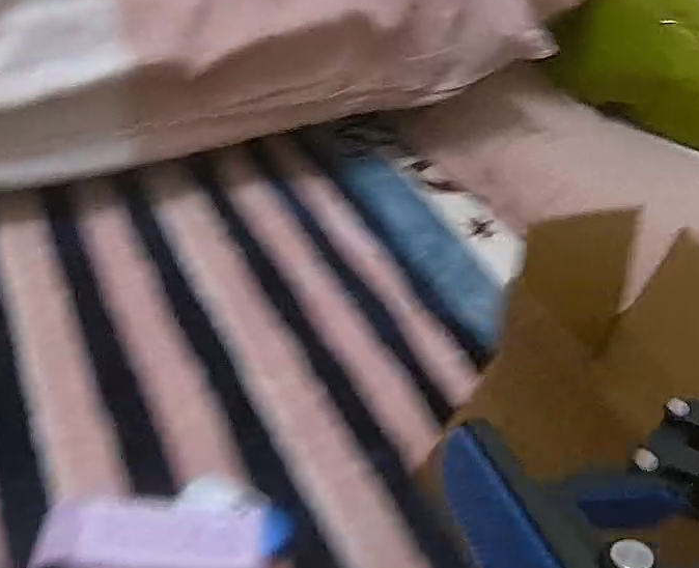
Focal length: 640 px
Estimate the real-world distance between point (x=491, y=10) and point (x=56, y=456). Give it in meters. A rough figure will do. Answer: 0.54 meters
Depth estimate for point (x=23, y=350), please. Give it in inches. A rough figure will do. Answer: 14 inches
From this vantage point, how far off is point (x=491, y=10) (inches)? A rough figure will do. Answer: 23 inches
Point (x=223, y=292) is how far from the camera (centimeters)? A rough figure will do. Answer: 45 centimeters
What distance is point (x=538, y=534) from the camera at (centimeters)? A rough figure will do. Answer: 9 centimeters
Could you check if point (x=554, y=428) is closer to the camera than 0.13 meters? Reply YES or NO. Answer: NO
